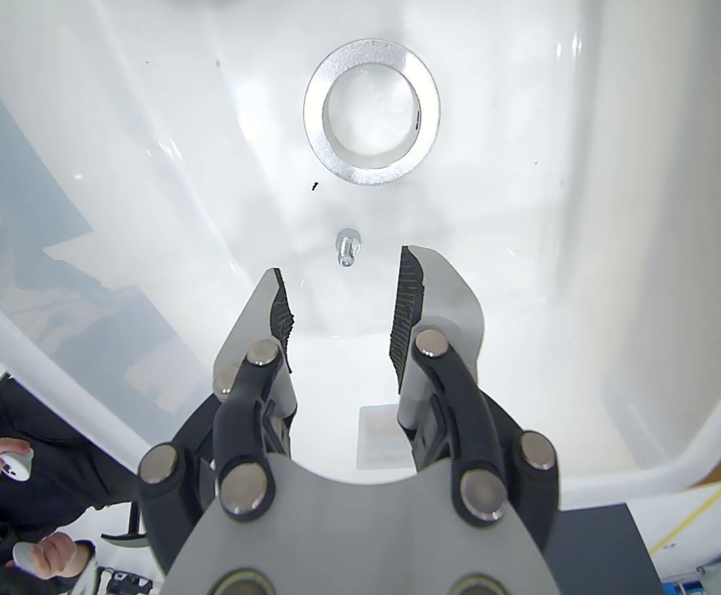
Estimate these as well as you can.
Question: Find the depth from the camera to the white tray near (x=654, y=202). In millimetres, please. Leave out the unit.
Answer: 137

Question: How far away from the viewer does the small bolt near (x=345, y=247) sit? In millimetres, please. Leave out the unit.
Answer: 154

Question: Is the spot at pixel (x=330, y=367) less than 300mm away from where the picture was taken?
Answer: yep

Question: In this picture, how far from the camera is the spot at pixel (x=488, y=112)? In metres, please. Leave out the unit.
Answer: 0.118

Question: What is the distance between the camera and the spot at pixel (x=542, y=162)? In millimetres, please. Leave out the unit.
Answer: 129

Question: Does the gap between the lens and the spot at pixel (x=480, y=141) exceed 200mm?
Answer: nope

